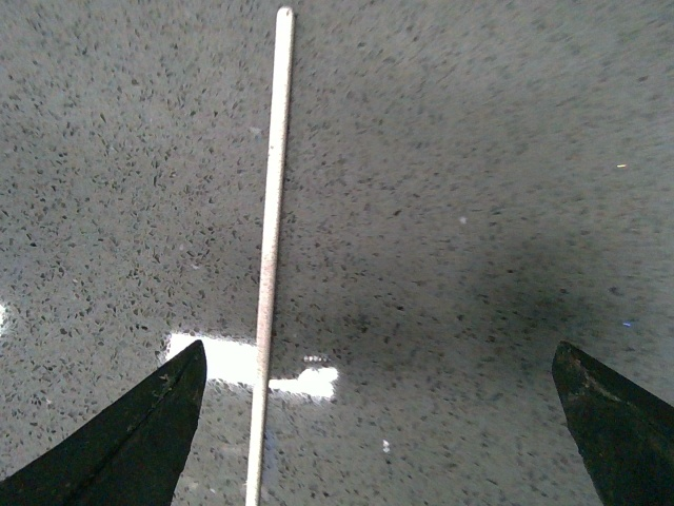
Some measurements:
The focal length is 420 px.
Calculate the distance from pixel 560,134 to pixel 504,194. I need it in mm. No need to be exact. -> 37
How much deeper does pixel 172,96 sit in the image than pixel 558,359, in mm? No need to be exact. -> 91
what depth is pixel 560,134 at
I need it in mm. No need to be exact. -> 184
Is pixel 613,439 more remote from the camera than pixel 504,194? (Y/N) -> N
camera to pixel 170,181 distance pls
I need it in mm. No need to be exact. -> 189
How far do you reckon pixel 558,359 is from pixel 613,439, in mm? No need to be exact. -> 21
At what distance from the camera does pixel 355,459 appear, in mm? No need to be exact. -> 184
